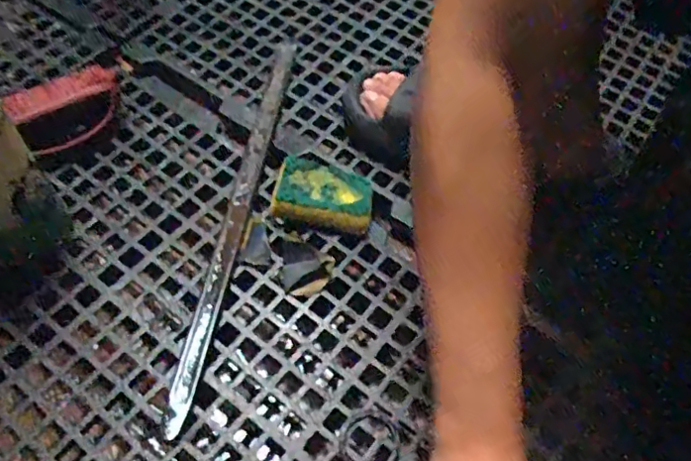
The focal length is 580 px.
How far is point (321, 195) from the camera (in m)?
0.565
